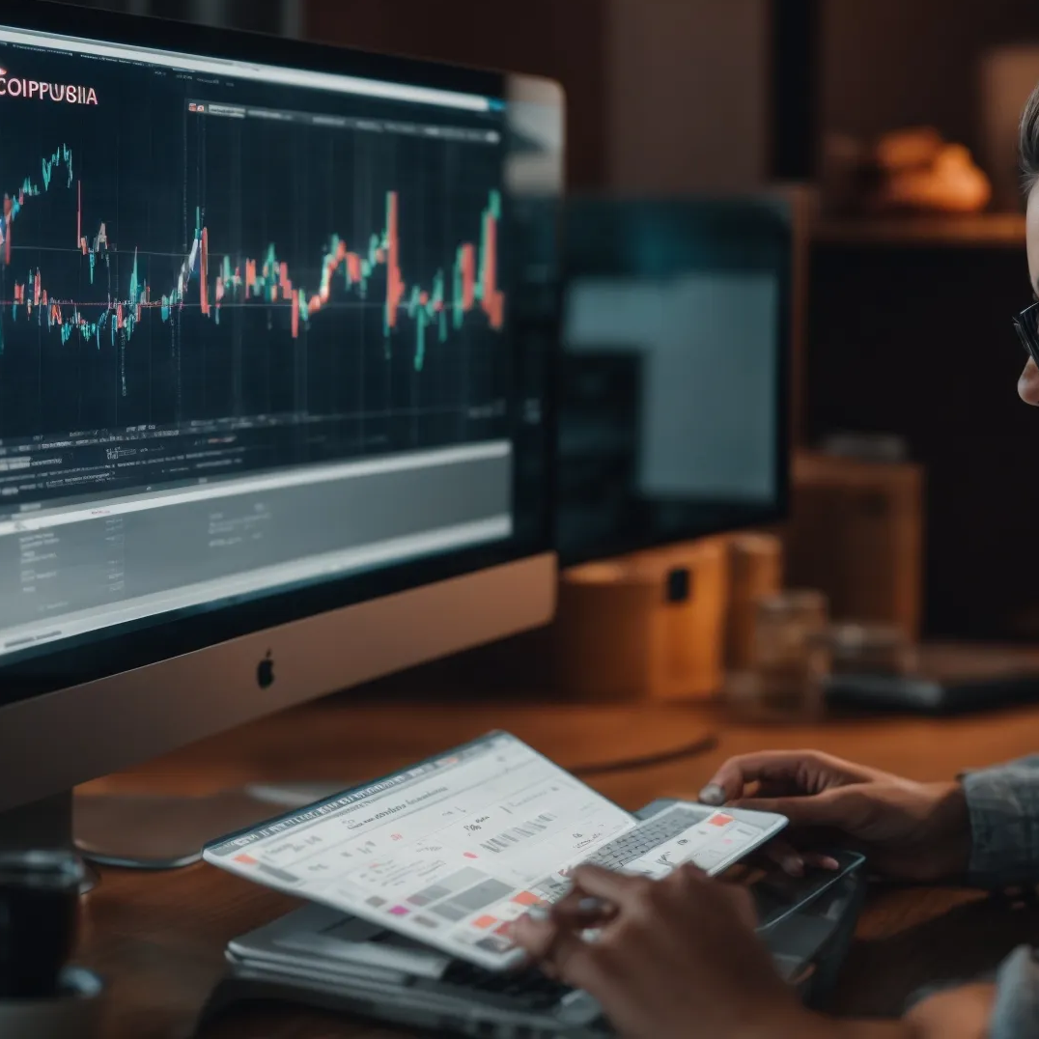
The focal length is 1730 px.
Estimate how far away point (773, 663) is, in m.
1.684
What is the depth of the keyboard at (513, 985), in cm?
85.2
